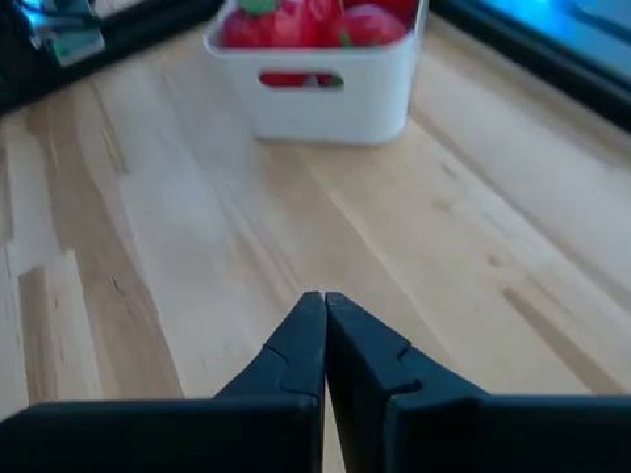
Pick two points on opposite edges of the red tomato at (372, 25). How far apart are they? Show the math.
Actual span ~ 4.7 cm
Opposite edges: (331, 25), (404, 25)
Span in pixels = 404 - 331 = 73 px
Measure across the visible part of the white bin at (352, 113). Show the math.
Actual span ~ 12.2 cm
Opposite edges: (227, 78), (413, 71)
Span in pixels = sqrt((413 - 227)**2 + (78 - 71)**2) = 186 px
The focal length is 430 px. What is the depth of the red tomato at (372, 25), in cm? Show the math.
Distance = focal length * actual span / span in pixels = 430 * 4.7 / 73 = 27.7 cm
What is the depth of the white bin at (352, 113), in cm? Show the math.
Distance = focal length * actual span / span in pixels = 430 * 12.2 / 186 = 28.2 cm
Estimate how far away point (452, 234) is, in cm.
25.7
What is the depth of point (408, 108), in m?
0.325
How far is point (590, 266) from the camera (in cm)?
22.9
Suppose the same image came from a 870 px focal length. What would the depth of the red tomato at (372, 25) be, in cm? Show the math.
Distance = focal length * actual span / span in pixels = 870 * 4.7 / 73 = 56.0 cm
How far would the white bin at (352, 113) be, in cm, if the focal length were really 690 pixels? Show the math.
Distance = focal length * actual span / span in pixels = 690 * 12.2 / 186 = 45.3 cm
